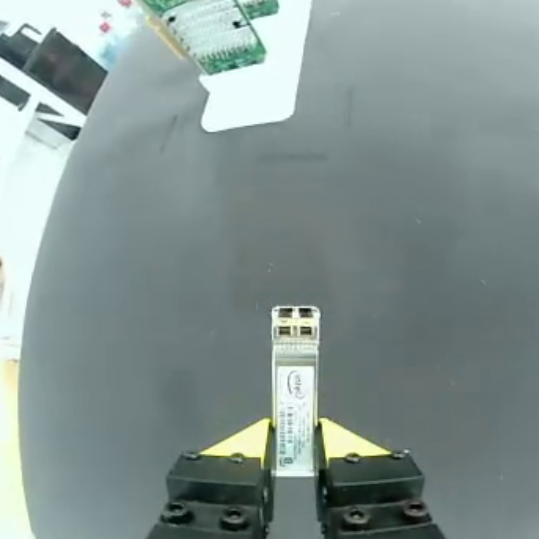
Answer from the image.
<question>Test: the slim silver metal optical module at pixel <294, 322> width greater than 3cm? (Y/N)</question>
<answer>N</answer>
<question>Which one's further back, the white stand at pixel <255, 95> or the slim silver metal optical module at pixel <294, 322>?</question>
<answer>The white stand</answer>
